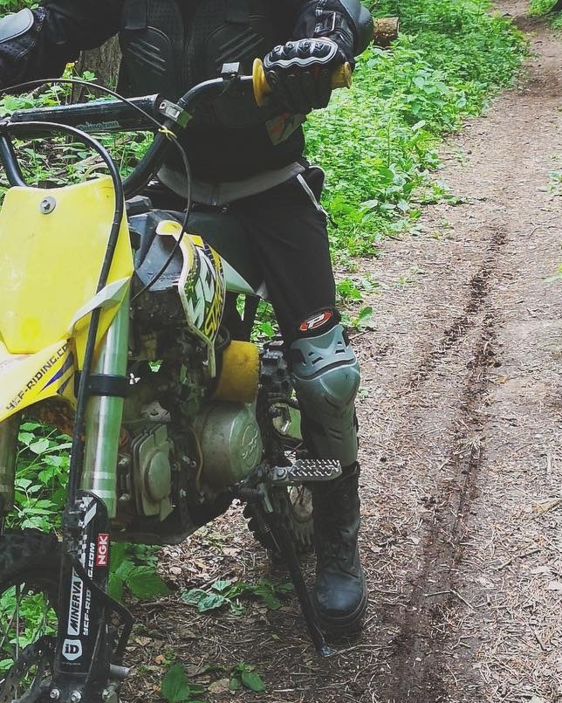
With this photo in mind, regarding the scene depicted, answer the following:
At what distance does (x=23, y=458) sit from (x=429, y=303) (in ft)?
12.1

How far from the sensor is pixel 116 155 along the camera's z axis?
5481mm

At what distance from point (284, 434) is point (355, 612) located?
689 millimetres

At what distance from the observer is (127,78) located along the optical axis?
10.2ft

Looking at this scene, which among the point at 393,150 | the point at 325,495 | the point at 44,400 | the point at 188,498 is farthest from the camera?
the point at 393,150

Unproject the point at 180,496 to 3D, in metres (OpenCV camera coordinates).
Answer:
(-0.29, 0.42, 2.76)

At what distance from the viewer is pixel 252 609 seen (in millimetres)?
3675

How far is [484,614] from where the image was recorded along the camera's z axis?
3.58 m

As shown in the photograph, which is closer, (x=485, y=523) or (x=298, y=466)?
(x=298, y=466)

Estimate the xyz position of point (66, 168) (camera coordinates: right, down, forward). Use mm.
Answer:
(-1236, -1062, 5374)

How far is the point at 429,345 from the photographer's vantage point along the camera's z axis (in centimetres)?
609

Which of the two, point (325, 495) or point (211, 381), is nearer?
point (211, 381)

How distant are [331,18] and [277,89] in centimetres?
47

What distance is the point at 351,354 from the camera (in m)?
3.35

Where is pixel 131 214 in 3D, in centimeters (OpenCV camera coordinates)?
(-43, -40, 268)

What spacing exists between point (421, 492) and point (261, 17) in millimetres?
2406

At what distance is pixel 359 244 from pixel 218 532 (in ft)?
13.1

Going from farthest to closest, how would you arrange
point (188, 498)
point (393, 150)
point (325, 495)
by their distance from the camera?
point (393, 150) → point (325, 495) → point (188, 498)

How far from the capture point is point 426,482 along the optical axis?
4514 millimetres

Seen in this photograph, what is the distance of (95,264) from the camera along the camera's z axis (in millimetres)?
2276

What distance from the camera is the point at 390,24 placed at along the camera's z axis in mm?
14926

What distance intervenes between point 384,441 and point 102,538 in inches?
111

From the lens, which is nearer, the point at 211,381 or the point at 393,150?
the point at 211,381
